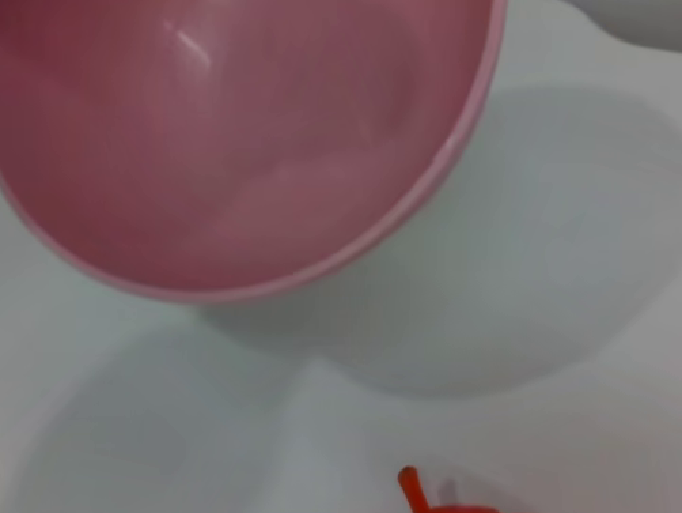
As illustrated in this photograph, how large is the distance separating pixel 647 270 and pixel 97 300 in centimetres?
23.1

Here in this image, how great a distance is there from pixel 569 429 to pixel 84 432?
18.3 cm

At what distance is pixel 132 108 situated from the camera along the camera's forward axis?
0.277m

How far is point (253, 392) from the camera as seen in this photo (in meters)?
0.307

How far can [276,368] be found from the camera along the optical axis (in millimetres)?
311

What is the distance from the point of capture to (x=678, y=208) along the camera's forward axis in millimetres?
298

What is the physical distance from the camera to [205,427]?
30.4cm

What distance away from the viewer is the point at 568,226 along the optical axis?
30.9 centimetres

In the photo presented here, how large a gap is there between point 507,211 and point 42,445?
20.4 centimetres

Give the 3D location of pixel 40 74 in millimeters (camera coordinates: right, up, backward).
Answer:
(-96, 58, -265)

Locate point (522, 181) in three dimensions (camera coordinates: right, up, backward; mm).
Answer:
(73, 30, -332)

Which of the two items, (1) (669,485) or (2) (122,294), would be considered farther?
(2) (122,294)

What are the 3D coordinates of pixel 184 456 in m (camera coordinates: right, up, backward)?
(-0.057, -0.072, -0.299)

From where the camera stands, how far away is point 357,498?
26.6cm

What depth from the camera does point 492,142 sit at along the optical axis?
0.352 meters

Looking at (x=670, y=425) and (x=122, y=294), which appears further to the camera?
(x=122, y=294)

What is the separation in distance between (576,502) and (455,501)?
0.118 ft

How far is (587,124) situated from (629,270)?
0.079m

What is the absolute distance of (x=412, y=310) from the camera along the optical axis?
0.308m
